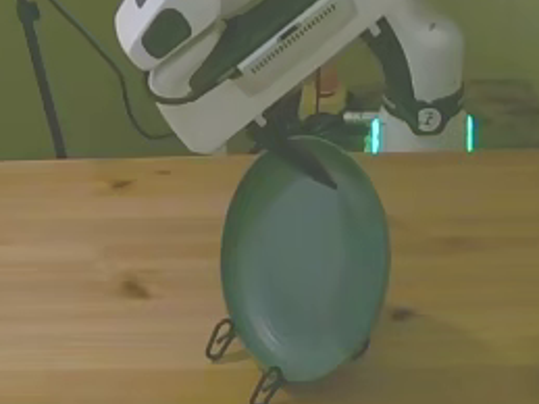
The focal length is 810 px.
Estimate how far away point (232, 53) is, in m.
0.529
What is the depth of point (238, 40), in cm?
52.6
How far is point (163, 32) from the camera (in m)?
0.489
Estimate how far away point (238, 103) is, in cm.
54.7
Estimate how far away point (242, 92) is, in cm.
54.4
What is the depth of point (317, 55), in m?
0.547
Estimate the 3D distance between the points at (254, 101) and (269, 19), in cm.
5.7
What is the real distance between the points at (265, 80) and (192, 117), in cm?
5.5
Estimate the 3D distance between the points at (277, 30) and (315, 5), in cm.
2.9
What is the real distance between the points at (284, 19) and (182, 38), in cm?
7.2
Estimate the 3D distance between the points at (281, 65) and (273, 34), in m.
0.023
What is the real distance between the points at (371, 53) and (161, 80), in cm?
15.0
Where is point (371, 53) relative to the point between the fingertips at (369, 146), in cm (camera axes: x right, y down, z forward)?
-0.3, -6.1, -5.8
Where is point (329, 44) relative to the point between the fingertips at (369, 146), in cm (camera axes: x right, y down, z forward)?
-3.3, -6.2, -7.9
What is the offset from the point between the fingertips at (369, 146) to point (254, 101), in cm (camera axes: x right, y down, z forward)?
-8.4, -2.5, -7.4
